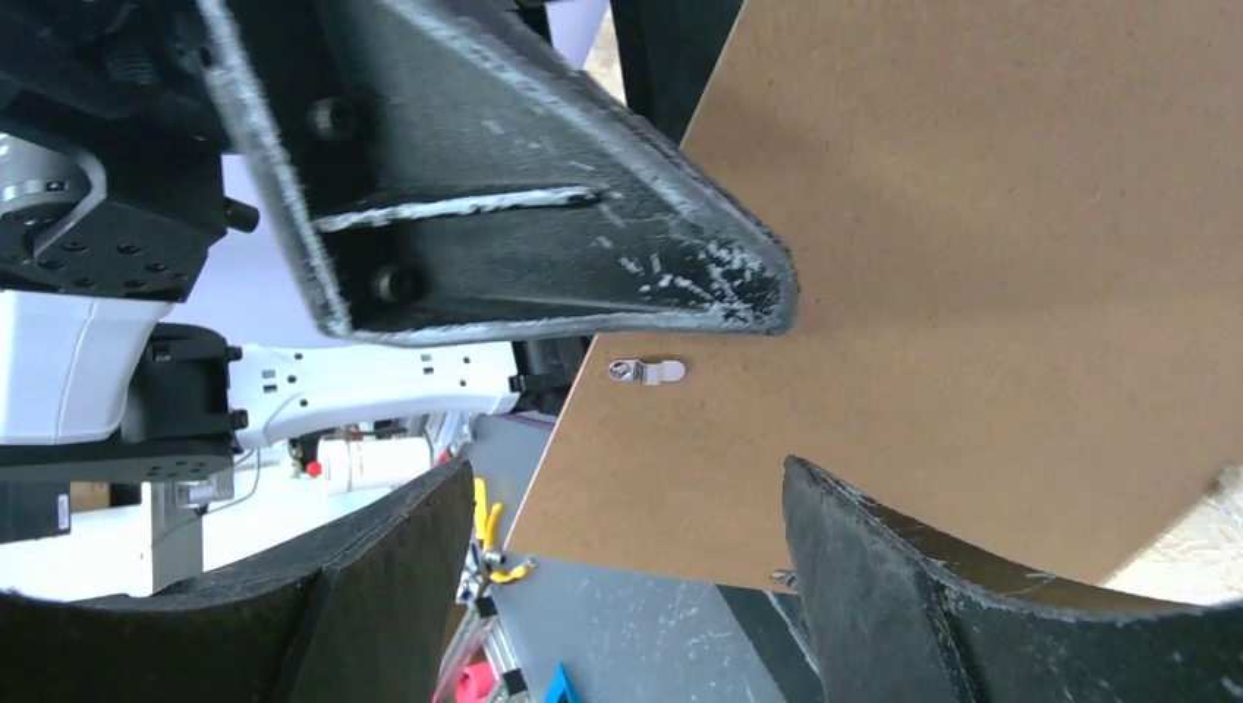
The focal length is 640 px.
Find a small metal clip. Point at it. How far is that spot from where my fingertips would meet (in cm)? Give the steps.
Where the fingertips would meet: at (625, 473), depth ≈ 14.8 cm
Small metal clip: at (628, 369), depth ≈ 20.0 cm
Forward = object depth - fingertip depth = 20.0 - 14.8 = 5.2 cm
Right of the fingertips ≈ 0.0 cm
Down from the fingertips ≈ -2.3 cm
Distance = √(forward² + right² + down²) = √(5.2² + 0.0² + (-2.3)²) = 5.7 cm
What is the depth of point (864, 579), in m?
0.095
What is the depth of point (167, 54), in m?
0.163
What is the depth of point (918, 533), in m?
0.095
